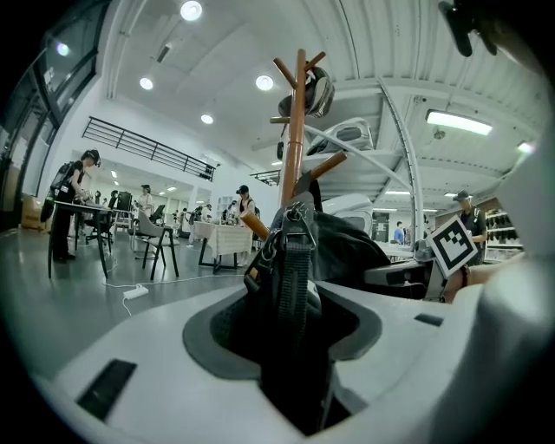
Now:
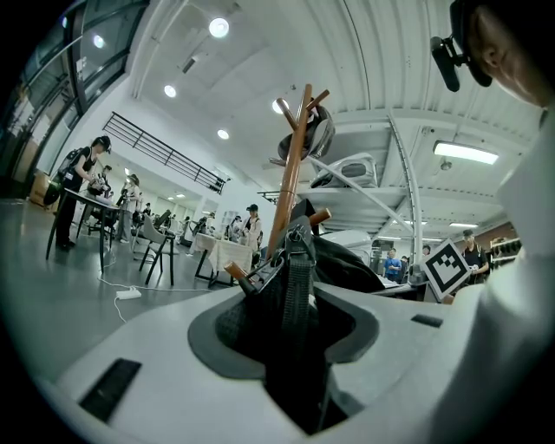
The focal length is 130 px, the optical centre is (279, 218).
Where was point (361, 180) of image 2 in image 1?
[357, 143]
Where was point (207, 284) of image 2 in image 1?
[212, 270]
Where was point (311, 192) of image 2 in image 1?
[307, 159]
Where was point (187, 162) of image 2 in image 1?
[174, 153]
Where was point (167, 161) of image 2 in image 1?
[153, 156]
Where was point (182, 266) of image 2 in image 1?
[184, 257]
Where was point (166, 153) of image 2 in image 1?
[151, 148]
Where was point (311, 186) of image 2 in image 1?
[307, 153]
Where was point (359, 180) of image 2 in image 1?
[355, 143]
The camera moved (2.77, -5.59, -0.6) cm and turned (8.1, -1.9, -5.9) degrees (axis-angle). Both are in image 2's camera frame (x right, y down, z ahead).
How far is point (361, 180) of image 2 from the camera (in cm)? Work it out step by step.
Match in image 1: (357, 143)
Lens distortion: too large to triangulate
Depth ≈ 51.8 cm
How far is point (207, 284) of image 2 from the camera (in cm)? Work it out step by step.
Match in image 1: (212, 270)
Lens distortion: too large to triangulate
Depth ≈ 177.6 cm
